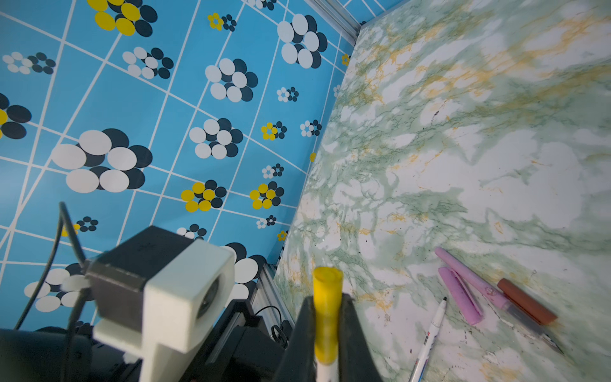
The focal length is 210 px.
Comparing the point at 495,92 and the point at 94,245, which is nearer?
the point at 495,92

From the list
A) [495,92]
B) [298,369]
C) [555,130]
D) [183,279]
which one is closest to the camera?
[298,369]

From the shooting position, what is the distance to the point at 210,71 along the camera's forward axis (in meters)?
0.505

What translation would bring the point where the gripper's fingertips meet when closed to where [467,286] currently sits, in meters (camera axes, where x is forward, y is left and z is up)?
(0.145, -0.162, -0.055)

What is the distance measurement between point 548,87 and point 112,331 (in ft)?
1.288

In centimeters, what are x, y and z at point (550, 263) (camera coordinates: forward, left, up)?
(19.4, -20.7, -6.7)

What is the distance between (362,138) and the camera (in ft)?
1.501

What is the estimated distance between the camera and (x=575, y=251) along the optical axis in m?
0.183

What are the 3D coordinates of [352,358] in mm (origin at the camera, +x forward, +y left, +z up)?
(61, -8, -46)

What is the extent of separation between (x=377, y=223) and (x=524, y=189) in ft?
0.625

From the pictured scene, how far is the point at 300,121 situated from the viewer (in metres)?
0.643

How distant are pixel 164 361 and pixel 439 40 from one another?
0.490 meters

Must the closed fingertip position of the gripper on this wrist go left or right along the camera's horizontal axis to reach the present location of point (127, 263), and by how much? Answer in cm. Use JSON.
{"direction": "left", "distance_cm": 7.7}

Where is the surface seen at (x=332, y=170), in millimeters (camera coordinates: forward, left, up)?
(517, -23, 36)

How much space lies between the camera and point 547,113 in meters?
0.224

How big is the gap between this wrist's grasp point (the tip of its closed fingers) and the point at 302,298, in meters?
0.422

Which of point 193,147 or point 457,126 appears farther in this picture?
point 193,147

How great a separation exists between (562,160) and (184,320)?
0.317 metres

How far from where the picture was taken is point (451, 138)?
0.301m

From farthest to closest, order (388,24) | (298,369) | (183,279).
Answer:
1. (388,24)
2. (183,279)
3. (298,369)

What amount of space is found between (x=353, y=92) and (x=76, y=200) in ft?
2.101

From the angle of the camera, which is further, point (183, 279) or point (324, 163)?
point (324, 163)

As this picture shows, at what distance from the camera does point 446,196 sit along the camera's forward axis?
0.284m

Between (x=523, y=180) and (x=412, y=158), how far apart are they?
0.141 m

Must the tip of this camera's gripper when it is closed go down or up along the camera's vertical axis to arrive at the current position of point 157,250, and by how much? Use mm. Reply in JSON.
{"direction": "up", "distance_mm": 24}

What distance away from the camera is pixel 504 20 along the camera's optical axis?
0.286 metres

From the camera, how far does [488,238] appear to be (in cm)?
23.6
